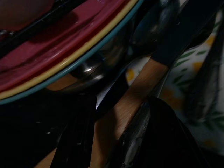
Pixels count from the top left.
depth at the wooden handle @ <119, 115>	11.1 centimetres.
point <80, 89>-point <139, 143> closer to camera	Point <139, 143>.
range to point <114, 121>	11.0 centimetres.
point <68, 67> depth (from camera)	8.2 centimetres.
